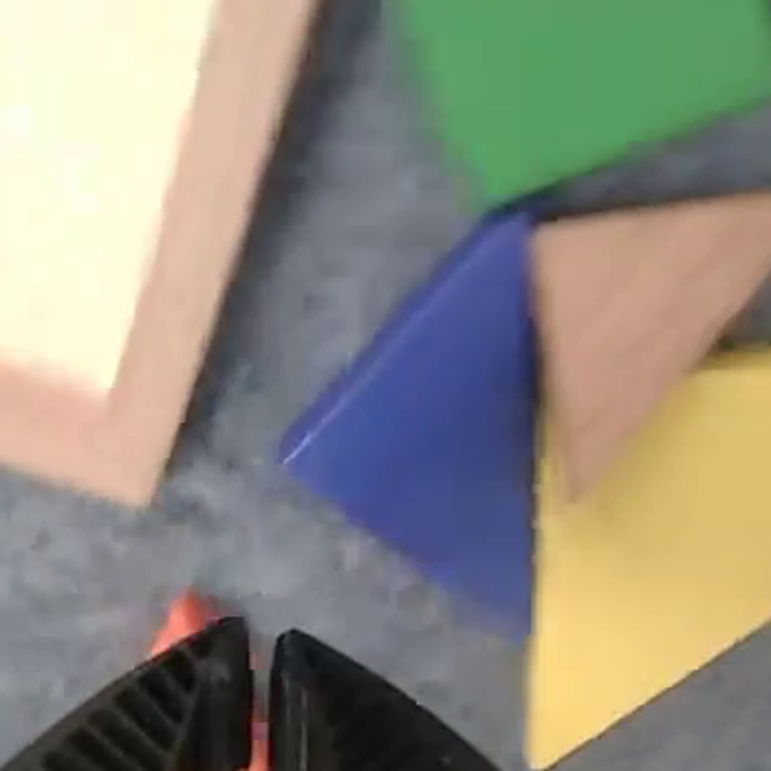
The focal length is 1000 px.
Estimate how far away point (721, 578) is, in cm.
14.4
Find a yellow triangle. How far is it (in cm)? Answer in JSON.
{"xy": [730, 516], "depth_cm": 13.8}
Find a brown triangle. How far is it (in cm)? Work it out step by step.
Location: (644, 296)
Endpoints: (551, 225), (705, 353)
Size in pixels = √((705 − 551)² + (353 − 225)²) = 200 px
Actual size ≈ 2.5 cm
Distance from the camera = focal length × actual size / size in pixels = 1000 × 2.5 / 200 = 12.5 cm
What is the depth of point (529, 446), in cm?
13.5
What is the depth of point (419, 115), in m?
0.119
